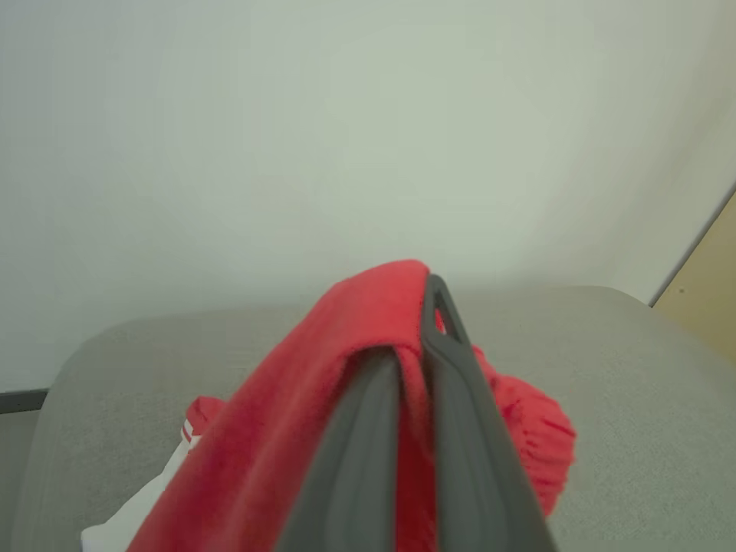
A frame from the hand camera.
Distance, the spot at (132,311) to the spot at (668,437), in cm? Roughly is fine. 81 centimeters.
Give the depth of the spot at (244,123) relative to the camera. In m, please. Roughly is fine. 0.55 meters.
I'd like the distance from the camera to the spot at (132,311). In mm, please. 643 millimeters.
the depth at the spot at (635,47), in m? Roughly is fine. 0.67 meters.
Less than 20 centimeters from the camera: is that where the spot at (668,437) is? Nope.
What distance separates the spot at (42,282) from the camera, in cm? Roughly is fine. 57 centimeters.
